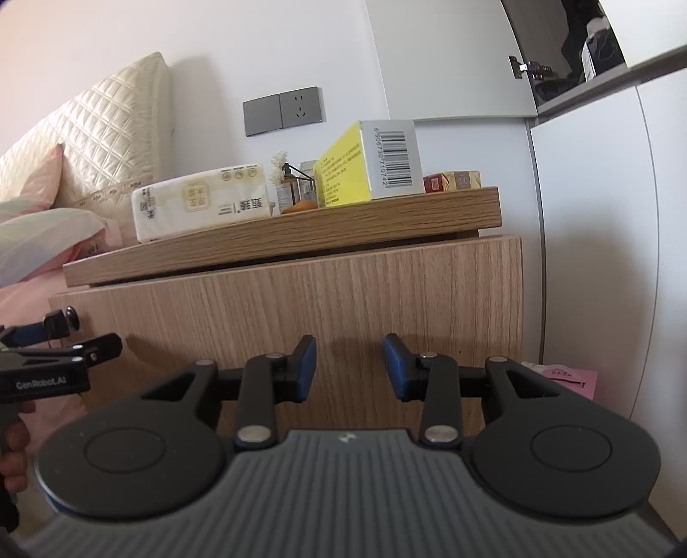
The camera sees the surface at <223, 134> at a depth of 64.7 cm.
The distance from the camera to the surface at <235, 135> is 64.7 cm.
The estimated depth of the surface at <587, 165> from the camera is 43.6 cm.
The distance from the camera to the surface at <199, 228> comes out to 27.3 cm.
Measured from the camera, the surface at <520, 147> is 62.5 cm away.
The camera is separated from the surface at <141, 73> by 52.8 cm.
